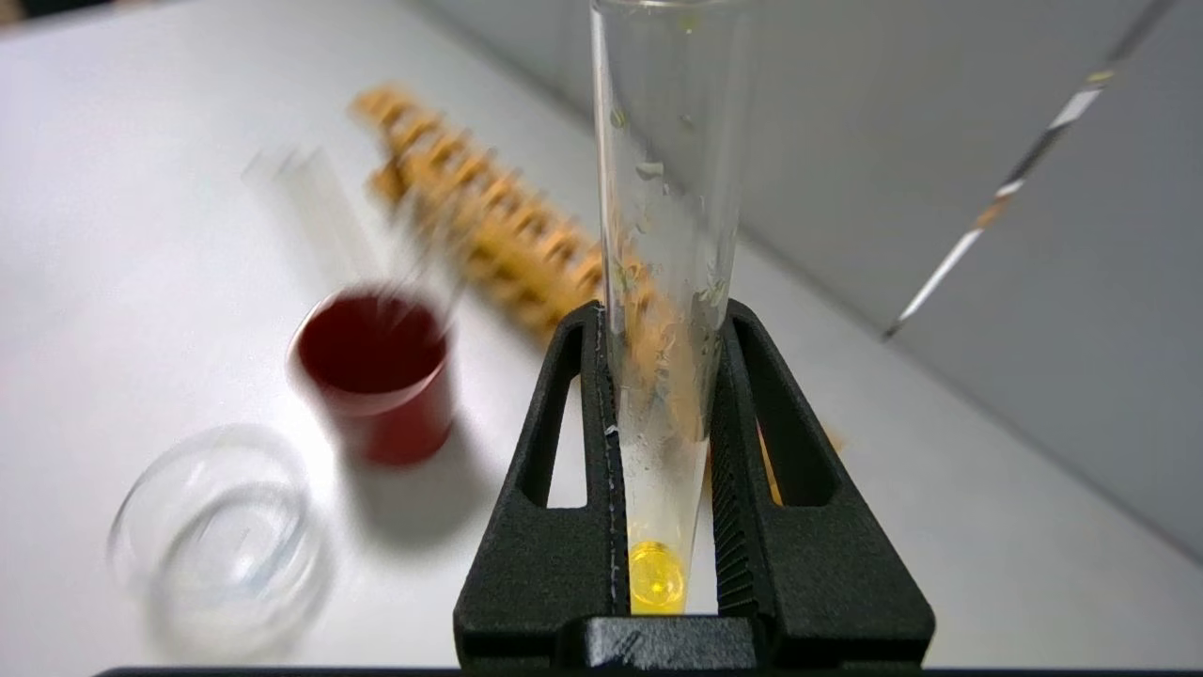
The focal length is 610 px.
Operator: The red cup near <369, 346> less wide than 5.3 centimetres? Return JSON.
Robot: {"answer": false}
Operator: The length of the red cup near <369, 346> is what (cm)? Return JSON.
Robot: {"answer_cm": 10.9}
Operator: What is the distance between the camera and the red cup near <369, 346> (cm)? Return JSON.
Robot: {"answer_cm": 35.8}
